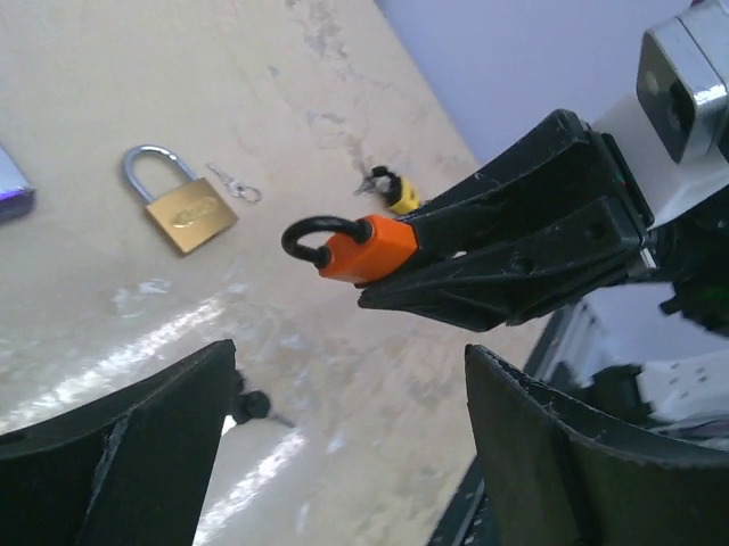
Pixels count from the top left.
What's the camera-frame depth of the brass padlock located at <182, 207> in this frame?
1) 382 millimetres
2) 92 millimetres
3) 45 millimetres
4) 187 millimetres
1)
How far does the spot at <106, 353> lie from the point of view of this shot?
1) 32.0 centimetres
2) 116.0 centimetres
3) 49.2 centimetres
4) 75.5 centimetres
1)
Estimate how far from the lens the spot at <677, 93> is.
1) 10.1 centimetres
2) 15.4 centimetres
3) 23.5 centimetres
2)
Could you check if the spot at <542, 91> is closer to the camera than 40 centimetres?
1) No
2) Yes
1)
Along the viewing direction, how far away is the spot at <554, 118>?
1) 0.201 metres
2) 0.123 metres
1)
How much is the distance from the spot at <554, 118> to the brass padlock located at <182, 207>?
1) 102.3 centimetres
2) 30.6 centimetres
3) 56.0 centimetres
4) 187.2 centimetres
2)
